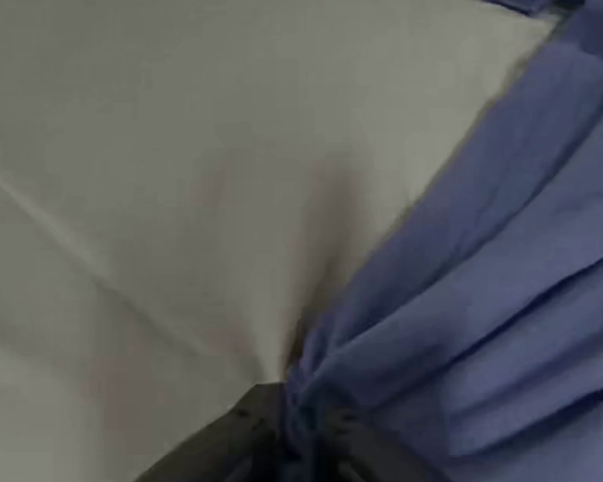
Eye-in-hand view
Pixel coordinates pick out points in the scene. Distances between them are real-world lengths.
The distance separating the point at (63, 31) and the point at (518, 114) is roughly 189mm.
The estimated depth of the point at (522, 122) from the camera is 155mm.
The estimated depth of the point at (117, 47) from the camera is 148mm.
The picture puts the point at (41, 35) at a depth of 149mm.
